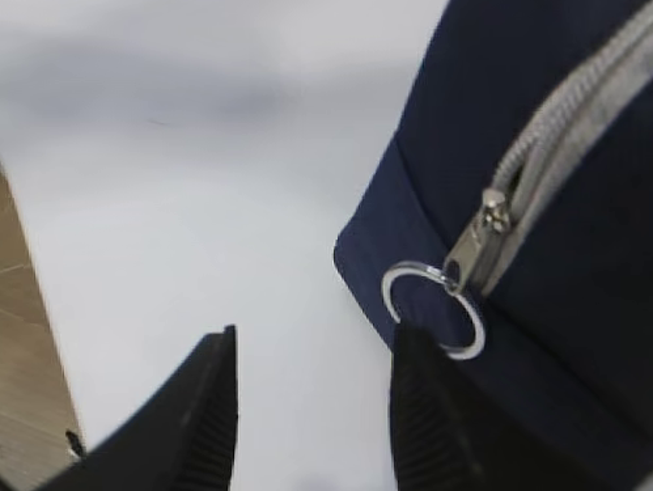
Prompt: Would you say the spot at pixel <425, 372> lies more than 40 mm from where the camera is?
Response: yes

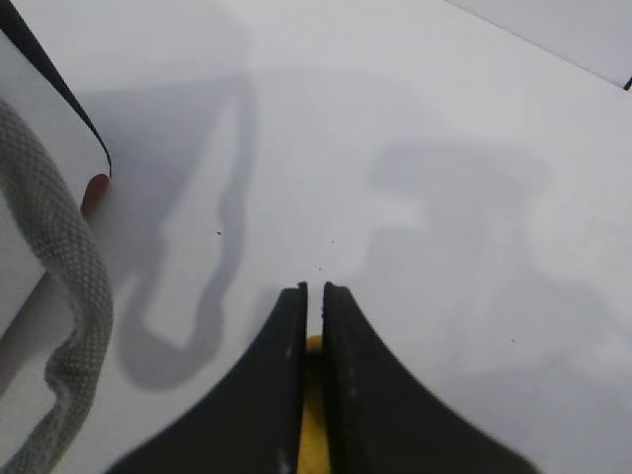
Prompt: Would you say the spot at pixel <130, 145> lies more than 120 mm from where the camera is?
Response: yes

